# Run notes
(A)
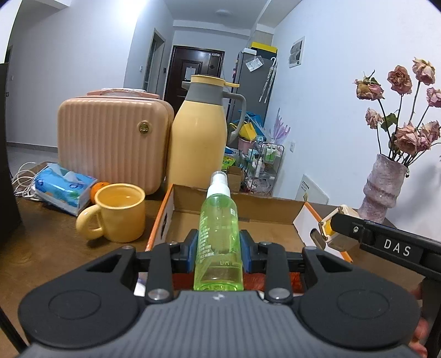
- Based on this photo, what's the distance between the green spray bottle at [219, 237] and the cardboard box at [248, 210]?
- 36 cm.
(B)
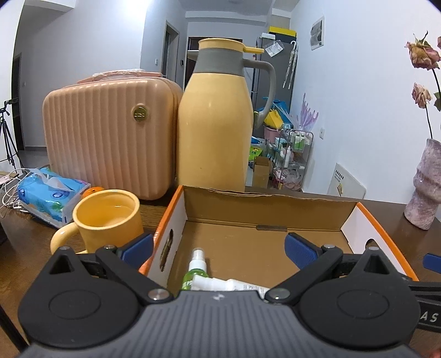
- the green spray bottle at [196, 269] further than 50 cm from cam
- No.
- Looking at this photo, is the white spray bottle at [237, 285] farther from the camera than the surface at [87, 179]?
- No.
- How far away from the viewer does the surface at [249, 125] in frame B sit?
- 35 cm.
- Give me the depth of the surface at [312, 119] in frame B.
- 184 cm.
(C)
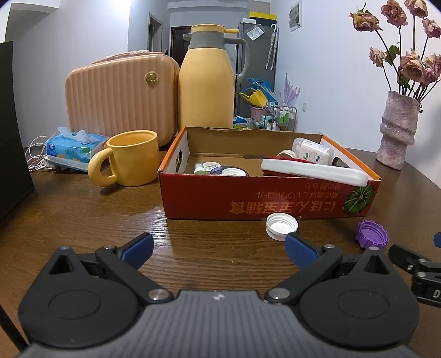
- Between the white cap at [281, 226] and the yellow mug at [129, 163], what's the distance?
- 25 cm.
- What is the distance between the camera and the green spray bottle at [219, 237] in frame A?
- 13 cm.
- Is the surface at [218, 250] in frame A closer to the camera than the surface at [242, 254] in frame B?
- Yes.
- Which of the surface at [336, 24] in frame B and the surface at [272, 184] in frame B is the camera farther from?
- The surface at [272, 184] in frame B.
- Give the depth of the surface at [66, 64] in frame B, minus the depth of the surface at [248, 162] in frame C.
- 157 cm.
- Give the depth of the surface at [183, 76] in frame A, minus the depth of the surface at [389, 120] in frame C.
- 367 cm.
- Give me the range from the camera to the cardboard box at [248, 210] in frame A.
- 48 cm.
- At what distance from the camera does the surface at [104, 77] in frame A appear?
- 212 cm.
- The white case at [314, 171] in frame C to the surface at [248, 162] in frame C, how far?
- 22 cm.
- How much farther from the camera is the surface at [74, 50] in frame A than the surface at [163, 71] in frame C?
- 149 cm.
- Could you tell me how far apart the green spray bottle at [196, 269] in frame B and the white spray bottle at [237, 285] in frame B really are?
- 6 cm.
